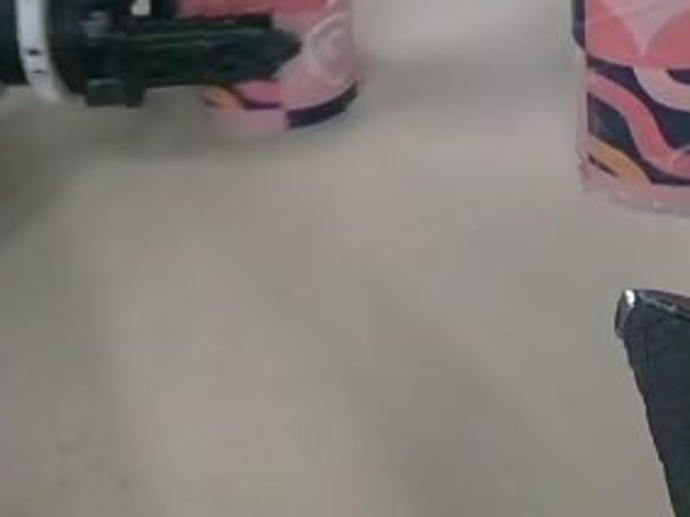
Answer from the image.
- What's the straight distance from the spot at pixel (x=374, y=232) over to the spot at pixel (x=101, y=328), in cm? Leave out the unit.
= 10
- The spot at pixel (x=374, y=232) is it farther from camera than the spot at pixel (x=459, y=391)?
= yes
- What distance is the spot at pixel (x=242, y=149) from the camera at, in cm? Leave out the unit.
= 40
- Please compute the straight-line distance between the spot at pixel (x=371, y=408) and the spot at pixel (x=64, y=3). Use cm. Leave out the unit.
= 21
